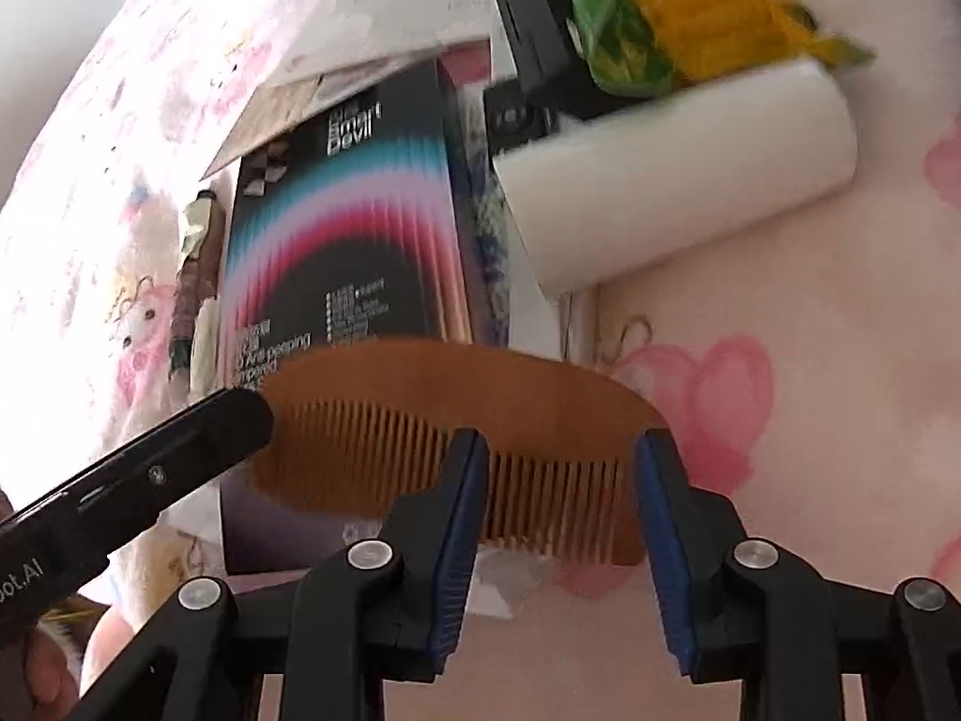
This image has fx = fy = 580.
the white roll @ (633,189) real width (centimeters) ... 4.1
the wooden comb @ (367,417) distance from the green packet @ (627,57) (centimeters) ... 12.0
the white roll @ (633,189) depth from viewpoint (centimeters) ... 14.7
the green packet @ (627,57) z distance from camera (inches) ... 6.0
